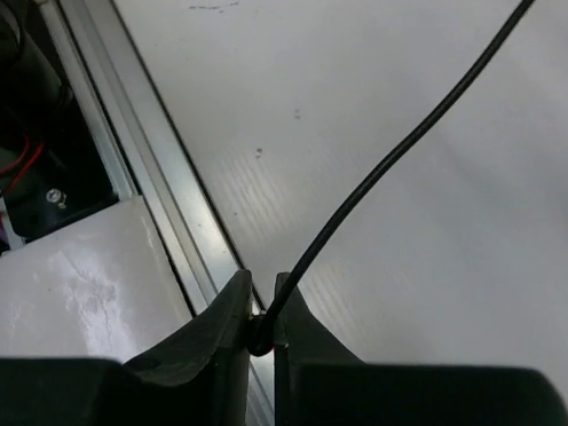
1. Along the viewing direction, how far away is pixel (271, 210), in cm? Just the number.
30.5
2. Along the viewing direction, how far away is pixel (45, 13), in cm? Just the number.
36.9
3. Along the viewing direction, how far away is pixel (331, 360), in cm? Just the number.
7.6
4. Along the viewing direction, how far away is pixel (220, 101), in cm? Just the number.
33.7
5. Along the viewing direction, how far away is pixel (423, 65), in cm? Just the number.
34.7
6. Along the viewing direction, how far away is pixel (449, 318), in cm? Just the number.
27.7
7. Give the depth of pixel (560, 170) relative to the camera. (Unit: cm) Just the number.
31.4
